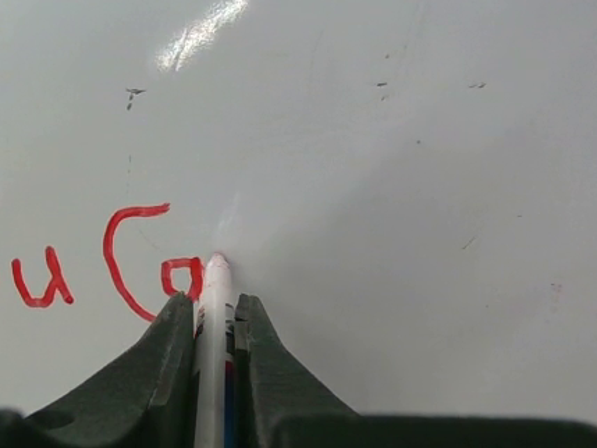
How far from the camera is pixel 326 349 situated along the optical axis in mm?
206

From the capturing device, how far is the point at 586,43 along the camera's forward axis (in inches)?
6.73

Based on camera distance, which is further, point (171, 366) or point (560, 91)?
point (560, 91)

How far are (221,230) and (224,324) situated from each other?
54mm

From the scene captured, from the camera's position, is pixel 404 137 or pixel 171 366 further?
pixel 404 137

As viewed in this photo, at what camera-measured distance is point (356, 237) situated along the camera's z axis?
0.191m

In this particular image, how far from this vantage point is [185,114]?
17.5 cm

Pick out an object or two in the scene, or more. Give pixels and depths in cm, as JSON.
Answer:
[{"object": "white marker", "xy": [215, 285], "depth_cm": 16.7}]

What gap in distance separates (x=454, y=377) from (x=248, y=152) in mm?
106

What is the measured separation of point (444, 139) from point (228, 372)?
9.7cm

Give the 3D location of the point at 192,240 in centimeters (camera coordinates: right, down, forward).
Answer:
(-3.4, 0.5, 19.0)

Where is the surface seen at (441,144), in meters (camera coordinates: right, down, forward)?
(0.041, -0.023, 0.180)

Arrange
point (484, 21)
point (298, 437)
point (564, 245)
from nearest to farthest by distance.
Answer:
1. point (298, 437)
2. point (484, 21)
3. point (564, 245)

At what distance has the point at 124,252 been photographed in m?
0.191

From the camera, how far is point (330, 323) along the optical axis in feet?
0.664

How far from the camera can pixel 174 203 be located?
18.5cm

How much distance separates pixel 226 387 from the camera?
12.1 centimetres

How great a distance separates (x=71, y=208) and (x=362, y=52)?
100 millimetres
